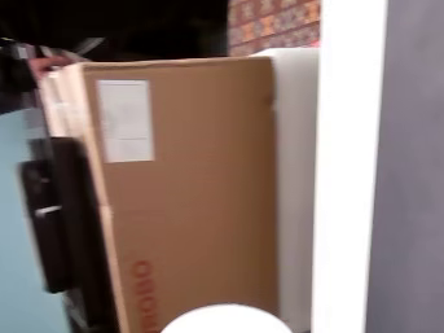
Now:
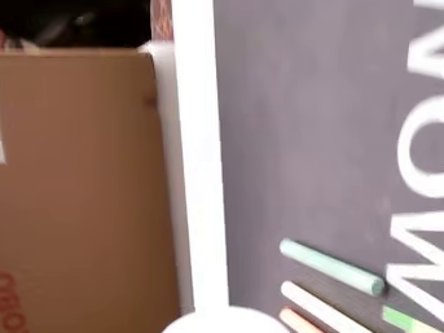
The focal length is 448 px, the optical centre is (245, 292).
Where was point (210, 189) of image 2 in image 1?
[354, 175]
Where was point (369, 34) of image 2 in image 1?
out of view
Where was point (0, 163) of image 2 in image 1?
[150, 161]
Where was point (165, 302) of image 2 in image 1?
[268, 285]
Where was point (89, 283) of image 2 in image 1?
[211, 268]
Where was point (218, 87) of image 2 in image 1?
[378, 84]
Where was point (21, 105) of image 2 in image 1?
[167, 107]
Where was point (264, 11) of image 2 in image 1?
out of view
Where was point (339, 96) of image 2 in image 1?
out of view
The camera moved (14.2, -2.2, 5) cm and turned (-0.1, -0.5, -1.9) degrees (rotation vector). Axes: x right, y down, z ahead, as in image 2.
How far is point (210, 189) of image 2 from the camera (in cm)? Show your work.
In image 1: (354, 175)
Lens distortion: small
Corrected for the turn = (354, 175) rotated by (0.1, 0.5, 1.9) degrees = (362, 178)
Shift in x = 362 − 210 = 152 px
Pixels from centre = 362 − 245 = 117 px
Depth = (focal length × move right − pixels from centre × move ahead) / shift = (448 × 14.2 − 117 × 5) / 152 = (6361.6 − 585) / 152 = 5776.6 / 152 = 38.0 cm
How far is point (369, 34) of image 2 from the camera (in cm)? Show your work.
In image 1: out of view, so can't triangulate
Depth ≈ 20.4 cm
